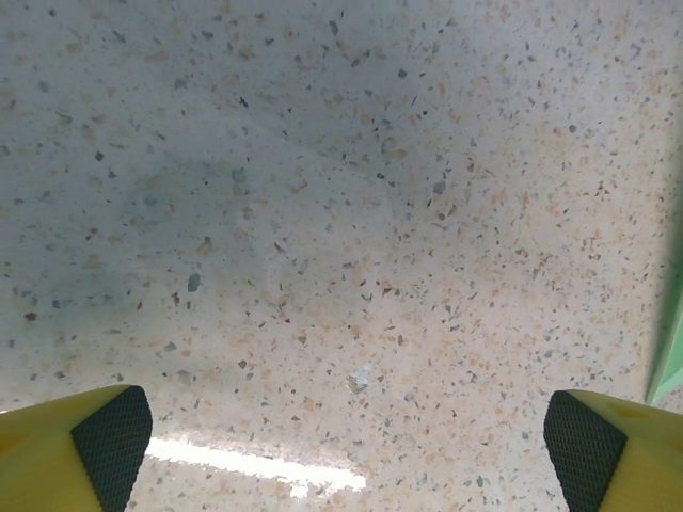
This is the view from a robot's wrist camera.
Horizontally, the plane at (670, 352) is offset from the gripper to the right.
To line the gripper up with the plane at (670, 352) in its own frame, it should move 15.3 centimetres right and 5.6 centimetres down.
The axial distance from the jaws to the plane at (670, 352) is 8.8 centimetres.
